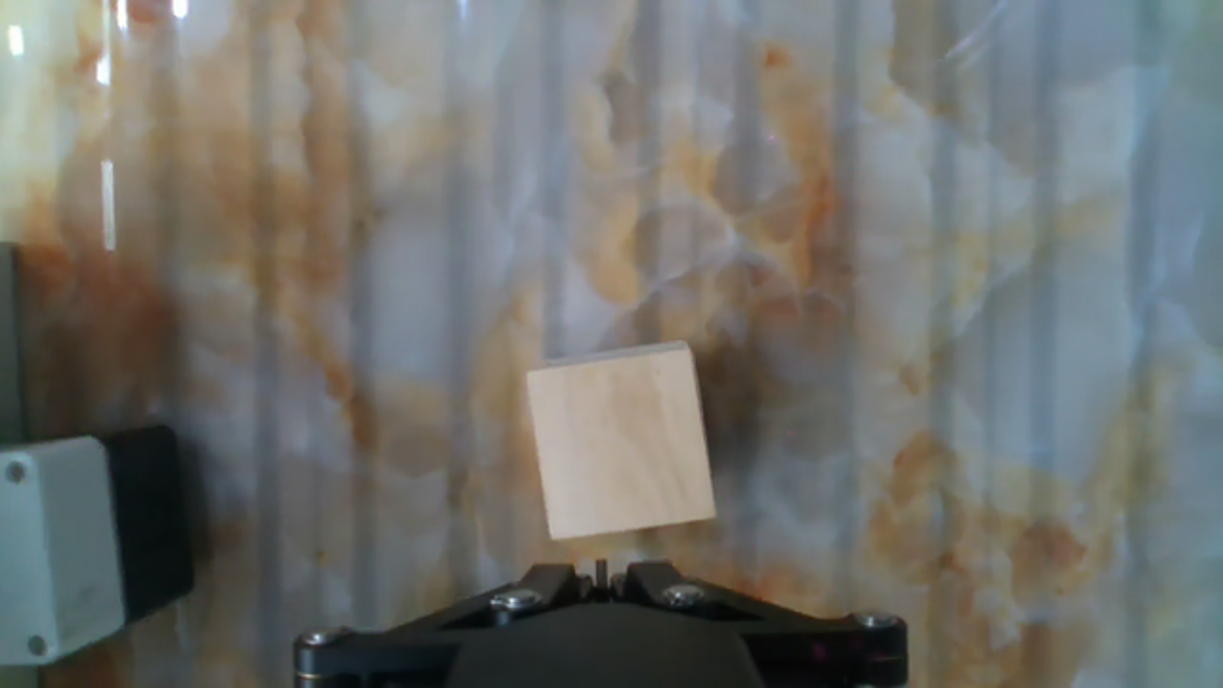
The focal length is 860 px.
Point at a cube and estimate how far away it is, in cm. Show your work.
Location: (622, 440)
Edge pixels: (606, 353), (633, 530)
Apparent span = √((633 - 606)² + (530 - 353)²) = 179 px
Physical span ≈ 6.3 cm
Distance = focal length · physical span / apparent span = 860 · 6.3 / 179 = 30.3 cm
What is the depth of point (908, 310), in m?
0.355
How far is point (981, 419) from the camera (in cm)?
35.7
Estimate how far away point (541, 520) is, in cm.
36.2
